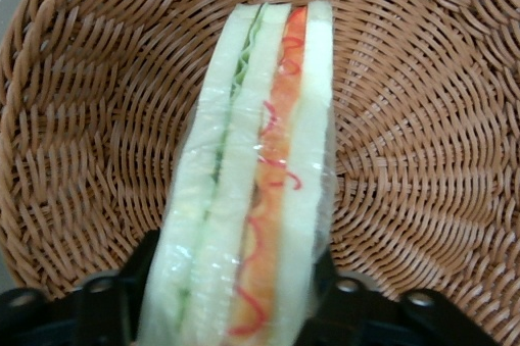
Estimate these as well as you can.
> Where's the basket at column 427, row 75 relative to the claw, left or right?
right
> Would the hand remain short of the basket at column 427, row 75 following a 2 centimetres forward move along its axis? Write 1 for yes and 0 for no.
1
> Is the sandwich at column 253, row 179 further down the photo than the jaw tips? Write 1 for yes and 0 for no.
0
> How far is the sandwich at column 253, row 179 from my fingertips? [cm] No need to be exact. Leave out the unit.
4
